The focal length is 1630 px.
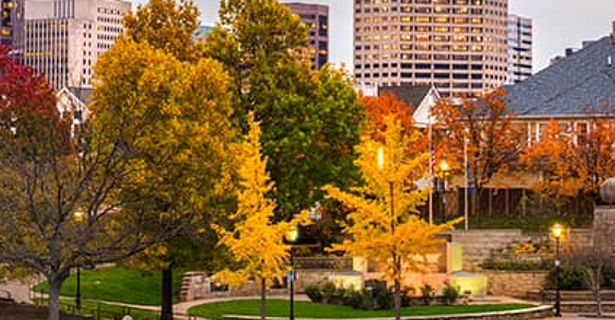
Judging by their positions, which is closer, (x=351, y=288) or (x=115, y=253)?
(x=115, y=253)

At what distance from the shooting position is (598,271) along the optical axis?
73733mm

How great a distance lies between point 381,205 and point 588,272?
19015 millimetres

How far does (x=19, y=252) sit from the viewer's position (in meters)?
54.2

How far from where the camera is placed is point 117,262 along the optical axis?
60.1m

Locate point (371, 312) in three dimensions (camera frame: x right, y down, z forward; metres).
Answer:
(2.69, 6.38, 68.84)

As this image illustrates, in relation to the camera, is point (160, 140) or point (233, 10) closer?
point (160, 140)

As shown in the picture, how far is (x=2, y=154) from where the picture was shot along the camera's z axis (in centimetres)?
6260

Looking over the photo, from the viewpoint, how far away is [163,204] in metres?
60.2

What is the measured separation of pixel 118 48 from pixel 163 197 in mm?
7269

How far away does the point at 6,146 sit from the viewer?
59.9 m

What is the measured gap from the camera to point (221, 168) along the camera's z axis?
2393 inches

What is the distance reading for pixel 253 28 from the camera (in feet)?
256

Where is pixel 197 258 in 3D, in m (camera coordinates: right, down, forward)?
(-4.07, 3.61, 60.28)

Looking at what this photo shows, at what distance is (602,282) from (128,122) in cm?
2782

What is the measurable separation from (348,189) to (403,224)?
1899 centimetres

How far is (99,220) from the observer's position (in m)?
57.5

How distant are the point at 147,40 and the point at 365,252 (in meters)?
16.7

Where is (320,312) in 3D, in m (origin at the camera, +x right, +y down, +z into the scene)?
(0.55, 6.32, 68.18)

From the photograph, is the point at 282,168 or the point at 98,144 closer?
the point at 98,144

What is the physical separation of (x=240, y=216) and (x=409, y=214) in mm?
7649
